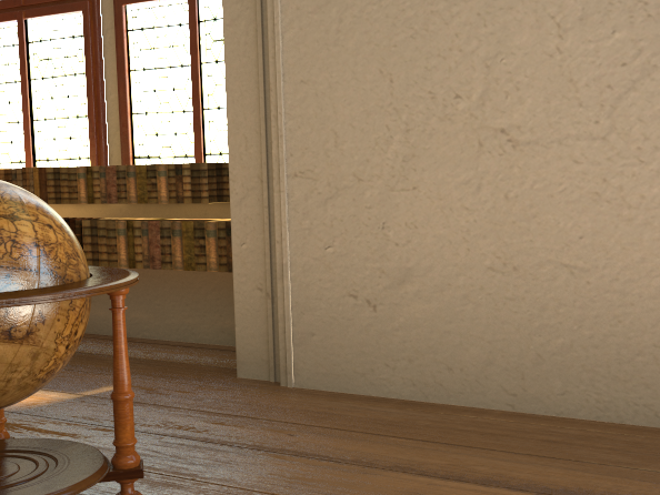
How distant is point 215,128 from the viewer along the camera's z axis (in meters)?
7.68

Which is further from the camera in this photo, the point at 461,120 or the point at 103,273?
the point at 461,120

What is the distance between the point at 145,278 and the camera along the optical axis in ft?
27.0

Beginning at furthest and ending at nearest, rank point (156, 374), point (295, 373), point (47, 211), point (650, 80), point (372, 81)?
point (156, 374) → point (295, 373) → point (372, 81) → point (650, 80) → point (47, 211)

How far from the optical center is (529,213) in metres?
5.28

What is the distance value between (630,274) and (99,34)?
201 inches

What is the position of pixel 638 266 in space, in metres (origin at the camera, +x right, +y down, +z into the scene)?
(1.58, 0.10, 4.98)

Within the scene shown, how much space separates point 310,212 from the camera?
6069mm

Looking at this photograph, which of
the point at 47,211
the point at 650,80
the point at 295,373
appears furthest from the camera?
the point at 295,373

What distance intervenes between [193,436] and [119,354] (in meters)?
1.35

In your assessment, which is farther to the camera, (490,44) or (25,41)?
(25,41)

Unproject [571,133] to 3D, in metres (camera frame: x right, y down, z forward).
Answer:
(1.27, -0.60, 5.12)

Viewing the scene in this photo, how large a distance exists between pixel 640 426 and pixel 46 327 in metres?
3.06

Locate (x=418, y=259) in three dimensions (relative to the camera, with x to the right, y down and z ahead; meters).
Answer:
(0.51, 0.07, 5.68)

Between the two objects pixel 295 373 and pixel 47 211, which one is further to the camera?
pixel 295 373

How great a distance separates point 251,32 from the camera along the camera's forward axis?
6308 millimetres

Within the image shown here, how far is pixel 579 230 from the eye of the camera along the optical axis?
16.9ft

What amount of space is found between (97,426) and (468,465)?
214cm

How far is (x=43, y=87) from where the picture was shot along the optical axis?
868cm

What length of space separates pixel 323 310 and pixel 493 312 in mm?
1140

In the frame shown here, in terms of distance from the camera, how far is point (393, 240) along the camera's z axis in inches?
227

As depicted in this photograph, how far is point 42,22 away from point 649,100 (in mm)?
5636

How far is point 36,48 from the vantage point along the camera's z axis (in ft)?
28.5
